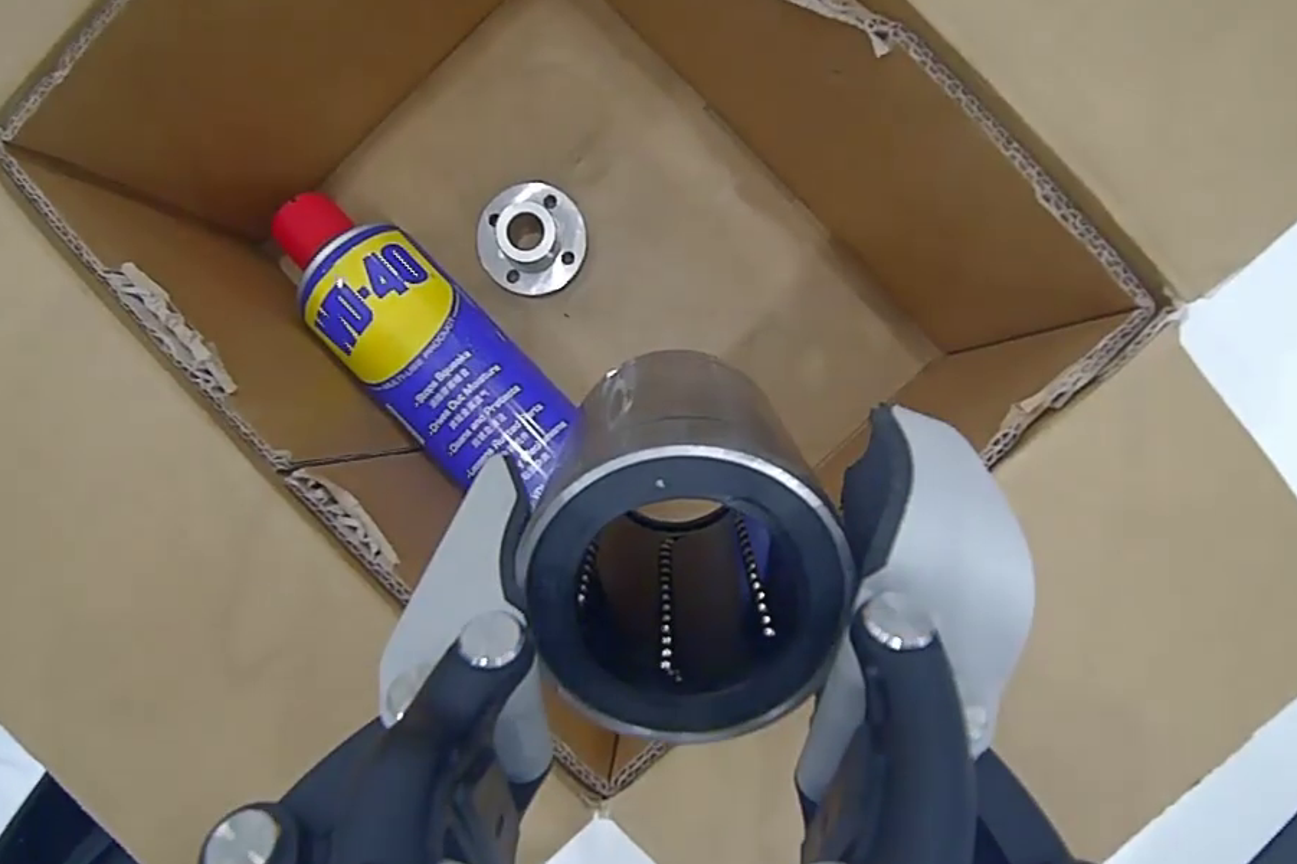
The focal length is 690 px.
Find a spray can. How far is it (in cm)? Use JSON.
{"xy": [380, 304], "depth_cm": 29.8}
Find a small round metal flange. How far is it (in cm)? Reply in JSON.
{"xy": [529, 236], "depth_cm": 35.6}
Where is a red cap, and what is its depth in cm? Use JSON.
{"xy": [311, 221], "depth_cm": 31.3}
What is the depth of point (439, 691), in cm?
8.4
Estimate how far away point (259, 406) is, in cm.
23.0
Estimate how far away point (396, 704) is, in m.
0.09
